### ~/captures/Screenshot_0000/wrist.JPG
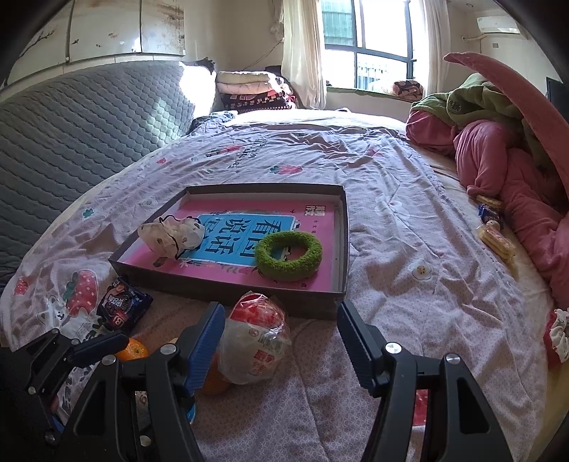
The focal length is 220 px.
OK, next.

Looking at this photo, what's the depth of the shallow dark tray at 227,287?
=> 19.1 centimeters
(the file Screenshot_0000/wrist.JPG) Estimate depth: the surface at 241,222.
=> 32.3 centimeters
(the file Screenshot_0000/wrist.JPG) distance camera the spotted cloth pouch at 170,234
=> 22.7 centimeters
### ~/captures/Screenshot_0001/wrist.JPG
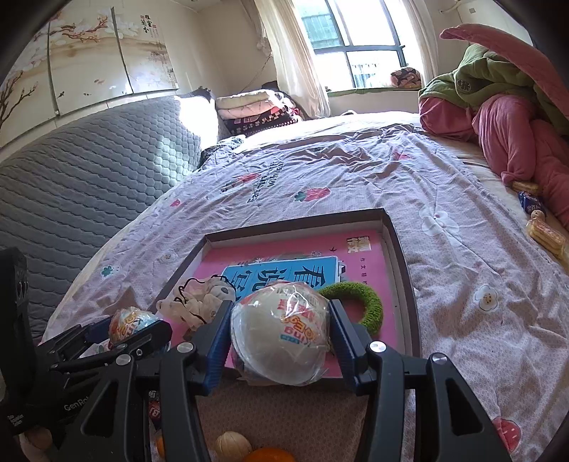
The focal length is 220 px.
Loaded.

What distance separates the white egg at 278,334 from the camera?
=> 8.7 centimeters
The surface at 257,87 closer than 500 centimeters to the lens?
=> yes
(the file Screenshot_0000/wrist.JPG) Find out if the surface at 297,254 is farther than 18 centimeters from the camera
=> yes
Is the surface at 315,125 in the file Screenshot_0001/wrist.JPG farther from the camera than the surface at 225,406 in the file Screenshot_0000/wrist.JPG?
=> yes
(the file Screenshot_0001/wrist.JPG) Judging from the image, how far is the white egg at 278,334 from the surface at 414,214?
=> 30.5 centimeters
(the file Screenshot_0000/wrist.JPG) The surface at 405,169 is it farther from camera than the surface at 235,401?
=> yes
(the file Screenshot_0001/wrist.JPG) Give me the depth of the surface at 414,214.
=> 29.3 centimeters
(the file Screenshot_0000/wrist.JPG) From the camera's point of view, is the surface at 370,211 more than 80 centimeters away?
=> no
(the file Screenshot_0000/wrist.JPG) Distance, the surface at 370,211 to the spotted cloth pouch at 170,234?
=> 29.1 centimeters
